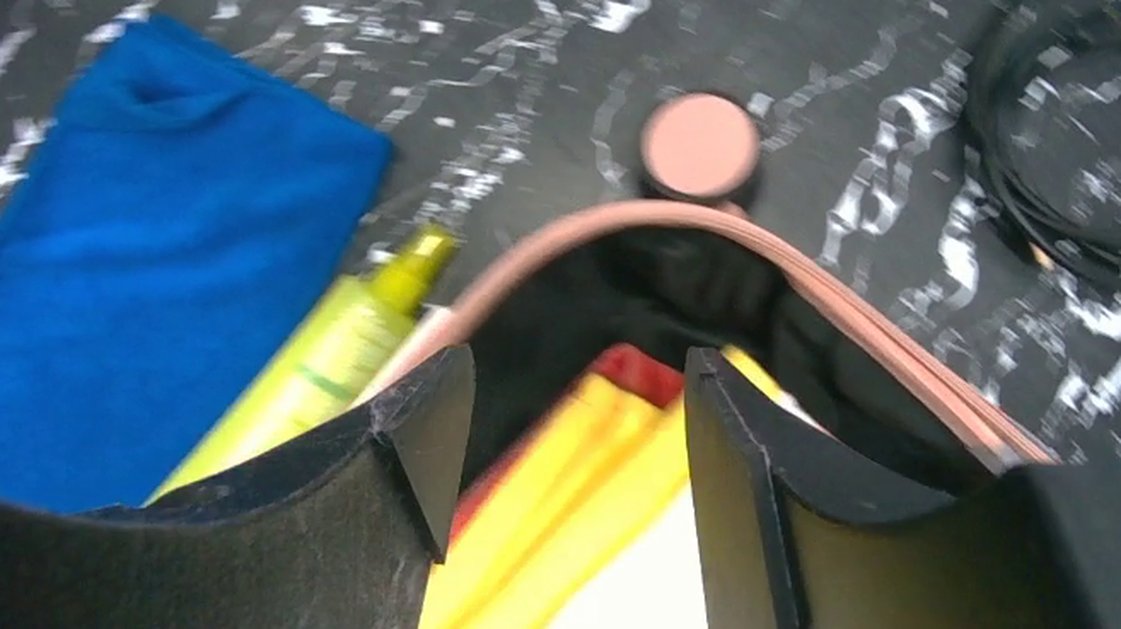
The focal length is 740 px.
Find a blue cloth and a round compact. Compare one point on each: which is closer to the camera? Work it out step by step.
Blue cloth: pixel (140, 280), depth ≈ 35.2 cm
Round compact: pixel (698, 135), depth ≈ 32.0 cm
Depths: 32.0 < 35.2
Closer to the camera: round compact
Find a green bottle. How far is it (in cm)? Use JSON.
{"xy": [357, 326], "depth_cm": 33.5}
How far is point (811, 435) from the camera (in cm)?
9.5
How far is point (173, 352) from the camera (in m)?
0.350
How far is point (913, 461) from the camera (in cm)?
30.6
